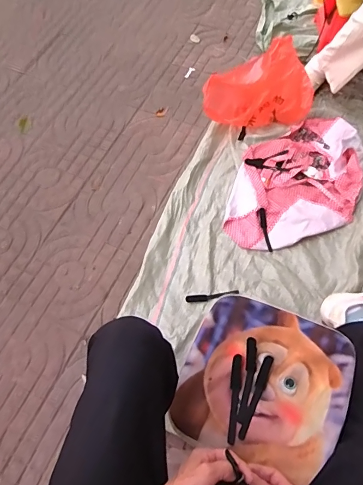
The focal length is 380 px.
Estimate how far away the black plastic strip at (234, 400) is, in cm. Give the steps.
Endpoints: (237, 354), (232, 445)
True size ≈ 14.7 cm
Apparent size = √((237 - 232)² + (445 - 354)²) = 91 px
Depth = focal length · true size / apparent size = 380 · 14.7 / 91 = 61.4 cm
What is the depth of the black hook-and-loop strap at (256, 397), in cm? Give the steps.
Endpoints: (271, 356), (238, 437)
True size ≈ 14.1 cm
Apparent size = √((271 - 238)² + (437 - 356)²) = 87 px
Depth = focal length · true size / apparent size = 380 · 14.1 / 87 = 61.6 cm
